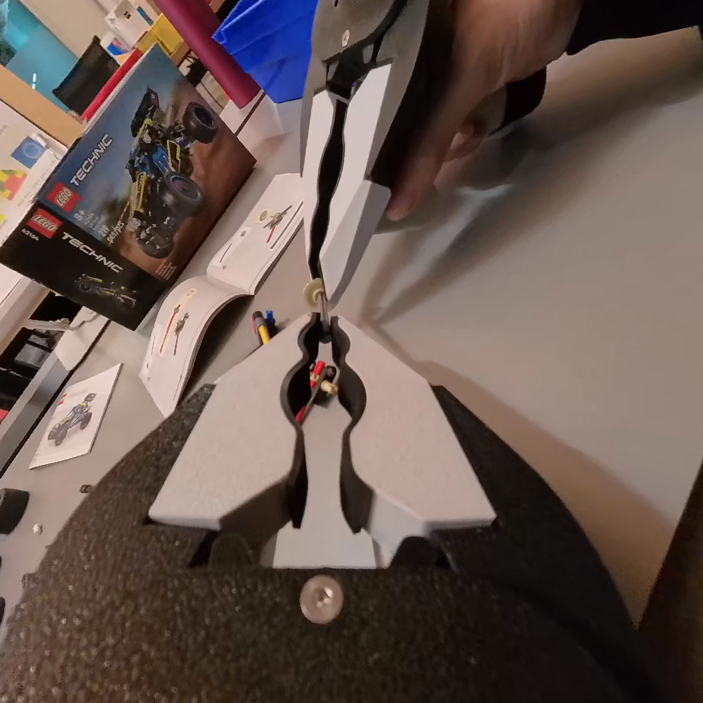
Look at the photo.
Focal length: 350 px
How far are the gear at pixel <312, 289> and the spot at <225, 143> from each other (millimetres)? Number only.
318
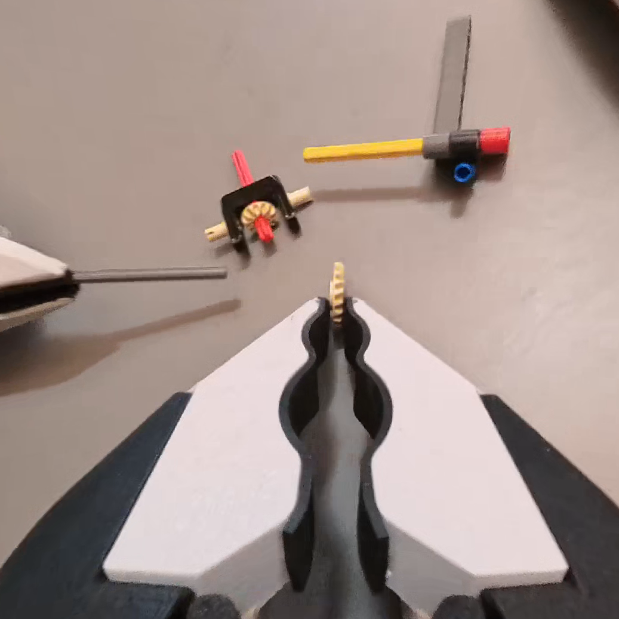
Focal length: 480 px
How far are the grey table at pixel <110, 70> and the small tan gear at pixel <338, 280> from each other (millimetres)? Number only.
179
